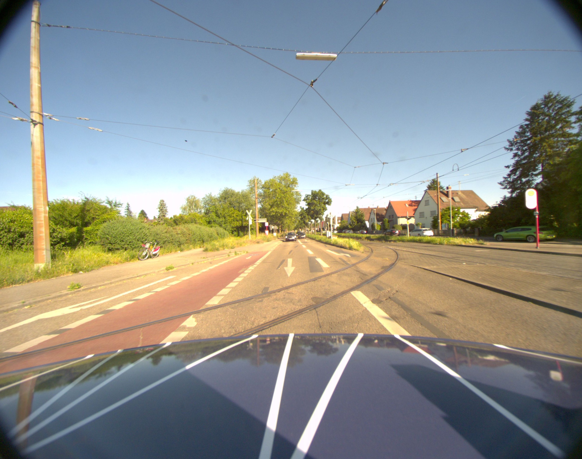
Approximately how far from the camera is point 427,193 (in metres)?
46.5

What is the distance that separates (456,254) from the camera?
1174 centimetres

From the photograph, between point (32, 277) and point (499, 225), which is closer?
point (32, 277)

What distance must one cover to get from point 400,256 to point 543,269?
521 cm

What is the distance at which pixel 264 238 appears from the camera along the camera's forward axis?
95.6 ft

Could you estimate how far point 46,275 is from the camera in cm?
728

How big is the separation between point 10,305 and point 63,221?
1221 centimetres

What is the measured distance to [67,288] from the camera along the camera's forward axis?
6.53 meters

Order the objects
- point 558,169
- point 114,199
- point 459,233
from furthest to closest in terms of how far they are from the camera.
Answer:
1. point 459,233
2. point 558,169
3. point 114,199

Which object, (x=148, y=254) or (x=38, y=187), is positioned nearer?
(x=38, y=187)

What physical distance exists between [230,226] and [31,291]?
1128 inches

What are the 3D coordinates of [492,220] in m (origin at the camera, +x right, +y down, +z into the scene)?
(23.68, -1.31, 24.19)

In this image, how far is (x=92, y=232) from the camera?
14.4 meters

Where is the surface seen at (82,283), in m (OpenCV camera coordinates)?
(-7.31, 1.80, 7.14)

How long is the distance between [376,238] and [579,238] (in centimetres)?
1842

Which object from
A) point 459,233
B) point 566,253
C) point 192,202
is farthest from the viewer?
point 192,202

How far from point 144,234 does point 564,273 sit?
19853mm

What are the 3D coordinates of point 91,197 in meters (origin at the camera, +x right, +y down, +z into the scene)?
(-16.19, -2.75, 16.44)

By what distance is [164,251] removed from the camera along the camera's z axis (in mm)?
14483

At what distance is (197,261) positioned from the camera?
1195 cm

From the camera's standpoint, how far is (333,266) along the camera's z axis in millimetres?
9369

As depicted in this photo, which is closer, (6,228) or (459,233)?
(6,228)

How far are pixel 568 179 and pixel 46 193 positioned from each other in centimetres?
3773
